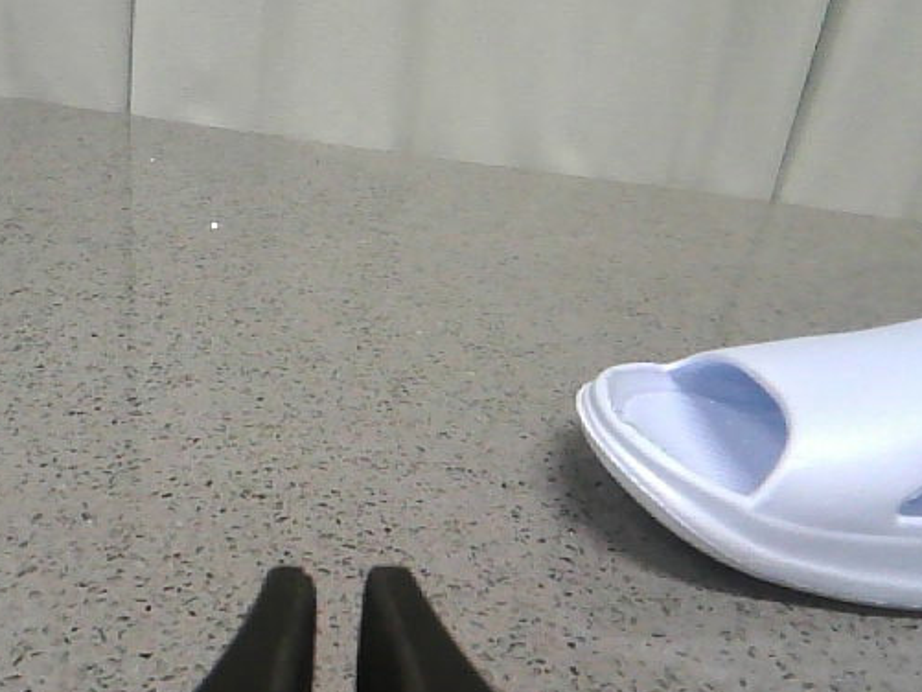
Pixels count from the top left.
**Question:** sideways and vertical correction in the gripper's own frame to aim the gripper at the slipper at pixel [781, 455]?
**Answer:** right 11.9 cm; down 3.4 cm

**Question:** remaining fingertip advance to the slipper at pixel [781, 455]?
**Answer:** roughly 12.1 cm

